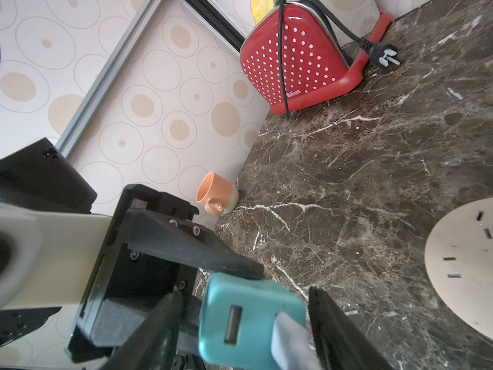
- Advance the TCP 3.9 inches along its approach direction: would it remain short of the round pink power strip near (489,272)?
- no
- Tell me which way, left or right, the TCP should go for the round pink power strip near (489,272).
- right
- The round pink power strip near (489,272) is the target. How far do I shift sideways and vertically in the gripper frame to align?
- 7.1 inches right, 1.4 inches down
